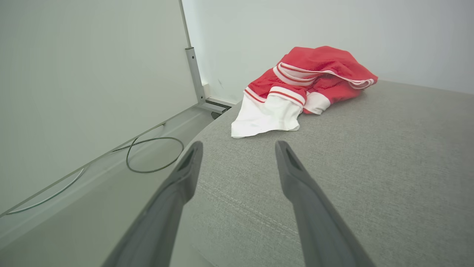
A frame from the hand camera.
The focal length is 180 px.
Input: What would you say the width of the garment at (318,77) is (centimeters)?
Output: 10.9 centimeters.
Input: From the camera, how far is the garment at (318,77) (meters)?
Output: 0.342 meters.
